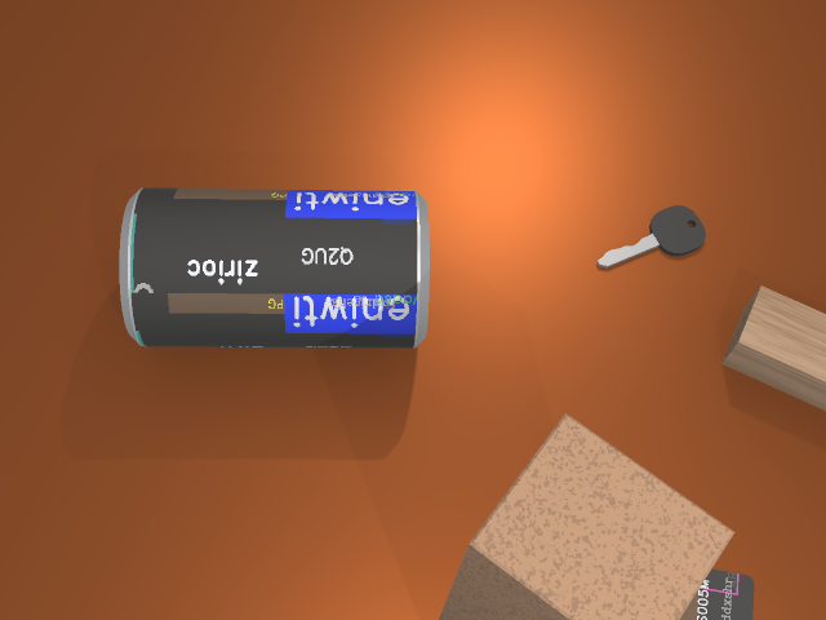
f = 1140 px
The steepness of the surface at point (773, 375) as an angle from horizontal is 90°.
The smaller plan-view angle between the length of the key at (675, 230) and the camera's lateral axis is 25°.
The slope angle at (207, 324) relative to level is 71°.
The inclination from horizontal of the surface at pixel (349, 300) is 49°.
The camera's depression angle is 65°.
